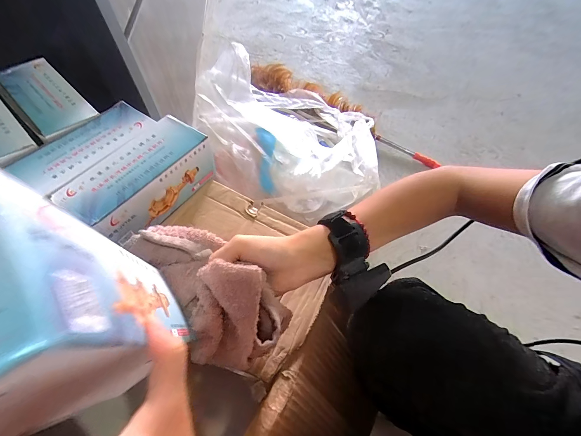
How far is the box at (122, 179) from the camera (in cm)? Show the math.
Endpoints: (83, 221), (206, 135)
Real size ≈ 20.6 cm
Size in the image = √((206 − 83)² + (221 − 135)²) = 150 px
Focal length ≈ 280 px
Depth = focal length × real size ÷ size in the image = 280 × 20.6 ÷ 150 = 38.5 cm
